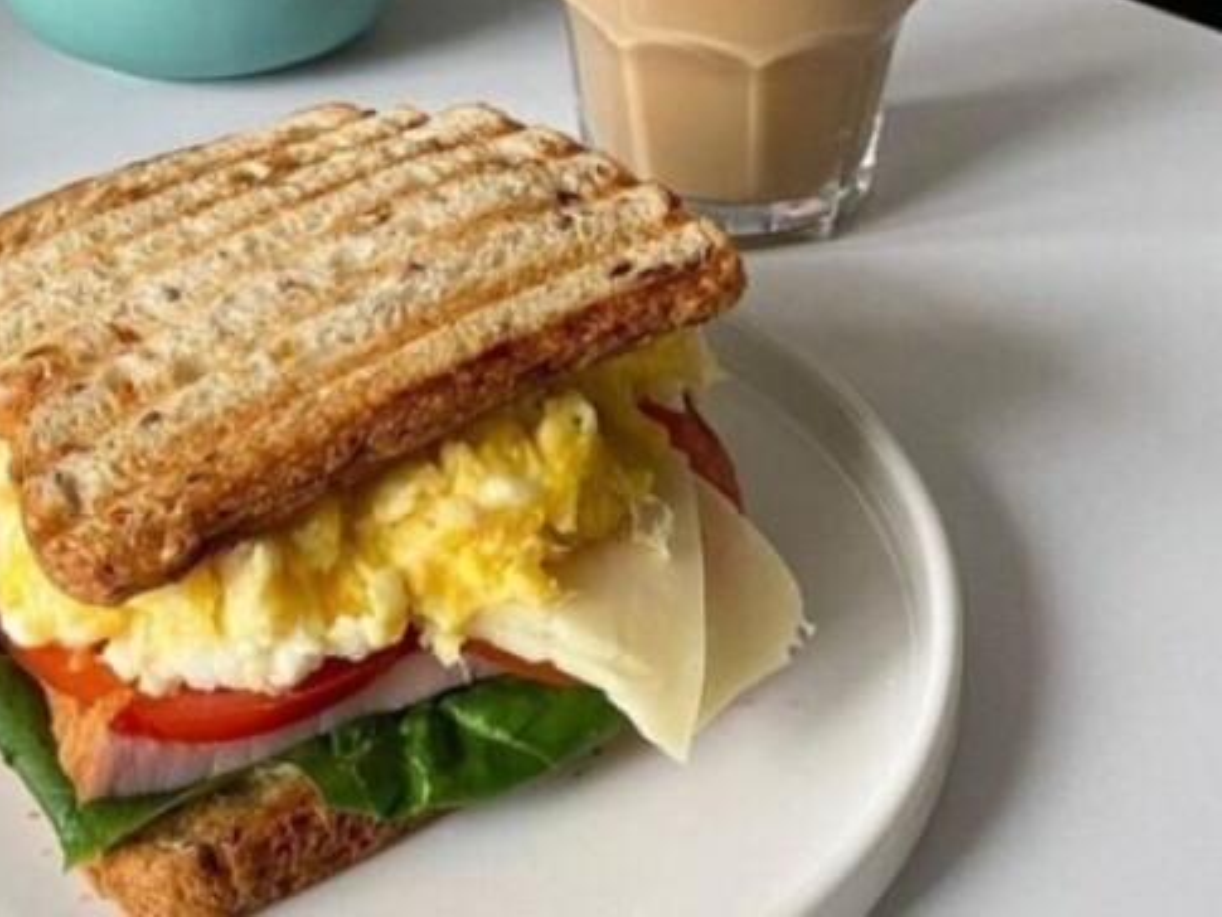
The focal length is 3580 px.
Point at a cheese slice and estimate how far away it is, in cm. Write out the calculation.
Position in the image: (666, 618)
Endpoints: (469, 633), (794, 580)
Size in the image = sqrt((794 - 469)^2 + (633 - 580)^2) = 329 px
True size ≈ 4.8 cm
Depth = focal length * true size / size in the image = 3580 * 4.8 / 329 = 52.2 cm
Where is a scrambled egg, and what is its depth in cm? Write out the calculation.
Position in the image: (348, 542)
Endpoints: (1, 610), (658, 467)
Size in the image = sqrt((658 - 1)^2 + (610 - 467)^2) = 672 px
True size ≈ 9.7 cm
Depth = focal length * true size / size in the image = 3580 * 9.7 / 672 = 51.7 cm
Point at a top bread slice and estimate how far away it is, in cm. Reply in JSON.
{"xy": [296, 316], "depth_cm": 54.3}
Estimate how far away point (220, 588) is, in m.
0.508
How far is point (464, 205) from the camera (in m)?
0.572
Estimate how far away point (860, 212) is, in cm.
69.4
